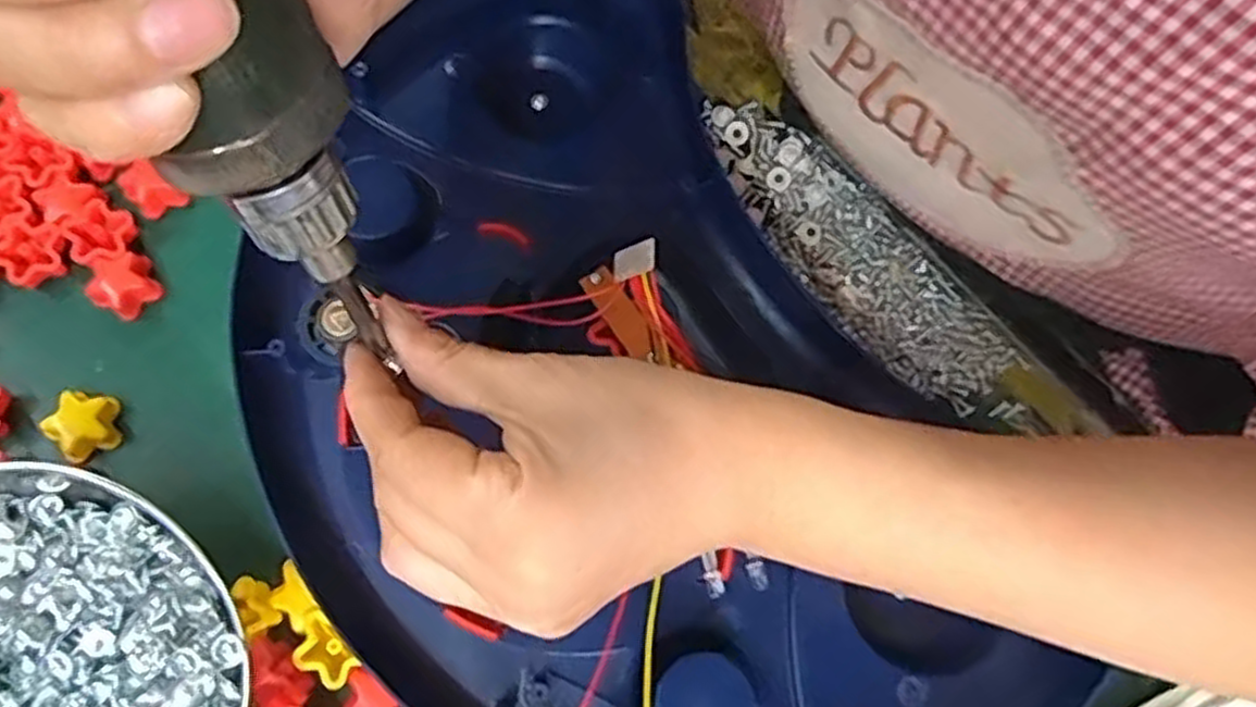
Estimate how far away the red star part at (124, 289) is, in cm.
32.1
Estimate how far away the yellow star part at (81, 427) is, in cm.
30.6
